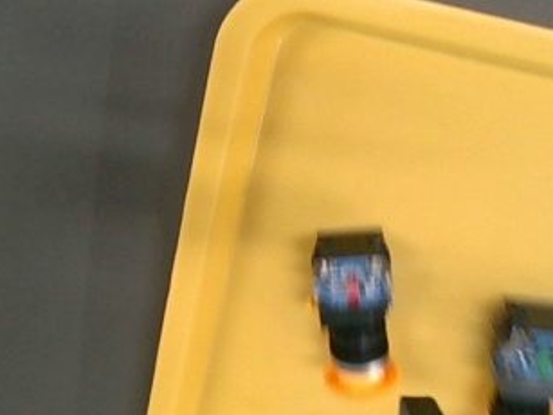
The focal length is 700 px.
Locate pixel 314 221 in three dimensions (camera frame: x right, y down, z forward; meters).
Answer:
(0.018, 0.006, 0.349)

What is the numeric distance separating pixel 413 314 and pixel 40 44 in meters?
0.23

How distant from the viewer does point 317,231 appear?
35.1cm

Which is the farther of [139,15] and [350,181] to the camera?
[350,181]

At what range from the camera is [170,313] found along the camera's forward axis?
0.35 meters

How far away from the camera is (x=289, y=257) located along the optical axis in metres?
0.36

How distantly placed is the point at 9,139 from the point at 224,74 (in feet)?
0.42

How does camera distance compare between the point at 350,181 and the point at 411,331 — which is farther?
the point at 411,331

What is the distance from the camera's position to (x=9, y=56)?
1.070 ft

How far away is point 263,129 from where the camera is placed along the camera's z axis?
1.081 ft

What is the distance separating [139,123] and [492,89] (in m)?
0.16

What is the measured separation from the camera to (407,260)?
354mm

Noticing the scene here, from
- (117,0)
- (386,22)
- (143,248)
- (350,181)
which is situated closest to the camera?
(386,22)

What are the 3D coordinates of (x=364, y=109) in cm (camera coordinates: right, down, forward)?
(4.0, -4.5, 32.2)

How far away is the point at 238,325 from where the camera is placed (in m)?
0.38

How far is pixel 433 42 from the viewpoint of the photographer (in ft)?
1.00

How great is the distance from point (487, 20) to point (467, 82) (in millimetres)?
39

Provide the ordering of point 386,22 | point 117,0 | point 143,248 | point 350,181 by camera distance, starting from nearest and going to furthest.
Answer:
point 386,22 → point 117,0 → point 350,181 → point 143,248

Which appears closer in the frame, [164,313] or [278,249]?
[278,249]

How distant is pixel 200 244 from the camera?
33.1 centimetres

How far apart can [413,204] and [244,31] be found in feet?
0.39

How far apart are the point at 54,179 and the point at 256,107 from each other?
0.12 metres

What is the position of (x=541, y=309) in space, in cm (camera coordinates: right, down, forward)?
(12.8, 4.9, 35.1)
